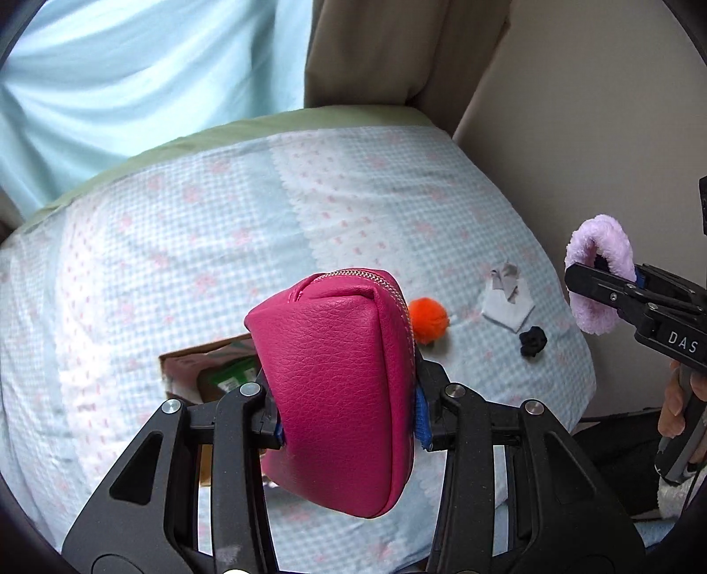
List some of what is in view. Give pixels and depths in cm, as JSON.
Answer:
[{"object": "folded white-and-grey cloth", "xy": [506, 296], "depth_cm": 50.3}, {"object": "magenta zip pouch", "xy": [340, 383], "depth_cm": 7.3}, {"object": "black scrunchie", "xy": [531, 341], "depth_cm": 43.7}, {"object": "orange pompom", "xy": [428, 319], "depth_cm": 39.9}]

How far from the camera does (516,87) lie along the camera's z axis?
58.1 cm

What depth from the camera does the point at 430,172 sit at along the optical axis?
62.8 cm

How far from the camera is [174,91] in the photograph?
0.560 metres

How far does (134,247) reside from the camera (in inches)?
16.03

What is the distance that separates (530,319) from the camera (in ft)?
1.638

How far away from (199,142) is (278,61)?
1.297 feet

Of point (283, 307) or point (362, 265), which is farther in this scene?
point (362, 265)

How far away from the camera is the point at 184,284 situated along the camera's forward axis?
406mm

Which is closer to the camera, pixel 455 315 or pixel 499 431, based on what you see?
pixel 499 431

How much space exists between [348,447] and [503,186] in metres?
0.941

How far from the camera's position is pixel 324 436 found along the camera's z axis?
71 mm

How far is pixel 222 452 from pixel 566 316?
0.730 metres

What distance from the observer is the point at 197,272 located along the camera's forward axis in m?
0.419

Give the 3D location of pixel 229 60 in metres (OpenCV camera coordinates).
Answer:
(-0.382, -0.654, 0.578)

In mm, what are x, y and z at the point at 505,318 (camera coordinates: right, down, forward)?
(305, 91, 482)

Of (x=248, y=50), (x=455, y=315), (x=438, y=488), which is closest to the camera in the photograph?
(x=438, y=488)

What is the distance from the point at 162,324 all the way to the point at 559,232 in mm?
996
